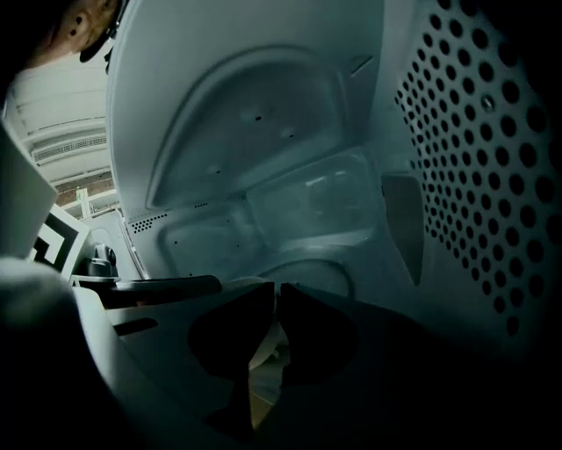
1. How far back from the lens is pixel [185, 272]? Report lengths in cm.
approx. 20.8 centimetres
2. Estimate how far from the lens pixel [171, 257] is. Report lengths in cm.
approx. 19.5 centimetres
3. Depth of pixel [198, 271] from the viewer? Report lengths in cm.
approx. 22.9 centimetres
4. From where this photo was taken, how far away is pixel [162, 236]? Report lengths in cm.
approx. 19.0 centimetres
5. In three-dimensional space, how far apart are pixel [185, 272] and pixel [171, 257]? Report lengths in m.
approx. 0.039 metres
